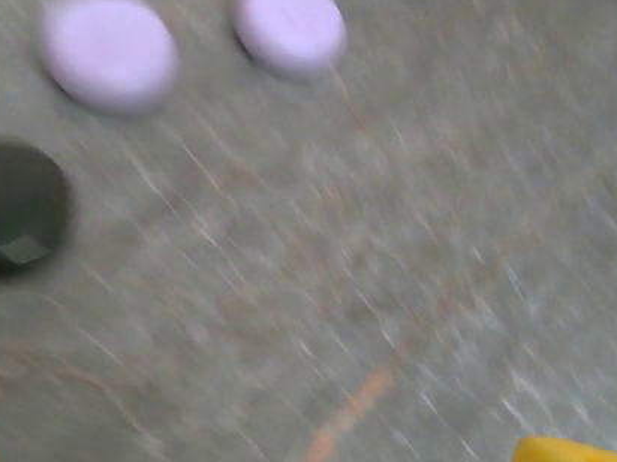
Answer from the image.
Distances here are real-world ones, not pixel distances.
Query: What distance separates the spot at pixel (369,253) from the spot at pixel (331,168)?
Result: approximately 0.040m
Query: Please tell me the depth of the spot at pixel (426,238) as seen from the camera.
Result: approximately 0.256m
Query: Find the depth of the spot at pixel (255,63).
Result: approximately 0.261m
